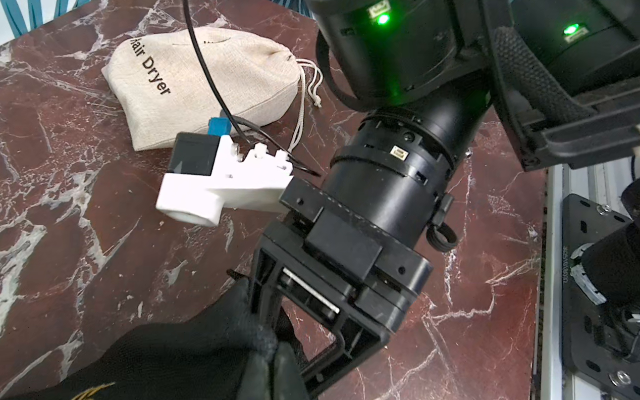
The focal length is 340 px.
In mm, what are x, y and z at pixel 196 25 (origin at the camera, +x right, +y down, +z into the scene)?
(-199, -263, 499)

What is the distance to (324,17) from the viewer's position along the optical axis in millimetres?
133

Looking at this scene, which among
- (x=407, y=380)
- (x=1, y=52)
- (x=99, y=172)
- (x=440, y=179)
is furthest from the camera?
(x=1, y=52)

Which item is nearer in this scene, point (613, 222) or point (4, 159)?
point (4, 159)

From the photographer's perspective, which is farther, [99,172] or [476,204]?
[476,204]

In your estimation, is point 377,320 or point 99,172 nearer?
point 377,320

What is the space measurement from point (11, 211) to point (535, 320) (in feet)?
1.68

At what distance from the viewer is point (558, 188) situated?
0.47 meters

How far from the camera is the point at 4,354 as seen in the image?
240 millimetres

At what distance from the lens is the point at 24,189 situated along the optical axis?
12.04 inches

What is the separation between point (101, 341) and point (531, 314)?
388mm

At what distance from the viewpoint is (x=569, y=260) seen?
1.309ft

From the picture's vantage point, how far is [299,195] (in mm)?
148

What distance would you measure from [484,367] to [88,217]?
1.260 feet

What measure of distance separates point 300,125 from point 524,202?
279mm

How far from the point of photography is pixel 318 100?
1.499ft

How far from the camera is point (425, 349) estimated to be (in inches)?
12.78

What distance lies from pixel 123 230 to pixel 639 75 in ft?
1.19

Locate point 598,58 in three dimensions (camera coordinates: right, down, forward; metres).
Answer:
(0.110, -0.054, 0.149)

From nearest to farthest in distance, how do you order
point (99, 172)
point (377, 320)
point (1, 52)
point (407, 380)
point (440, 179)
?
point (377, 320) → point (440, 179) → point (407, 380) → point (99, 172) → point (1, 52)

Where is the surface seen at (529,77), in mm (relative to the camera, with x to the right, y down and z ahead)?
(85, -49, 151)

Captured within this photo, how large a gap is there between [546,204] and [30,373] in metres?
0.54

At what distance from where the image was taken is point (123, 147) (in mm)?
356
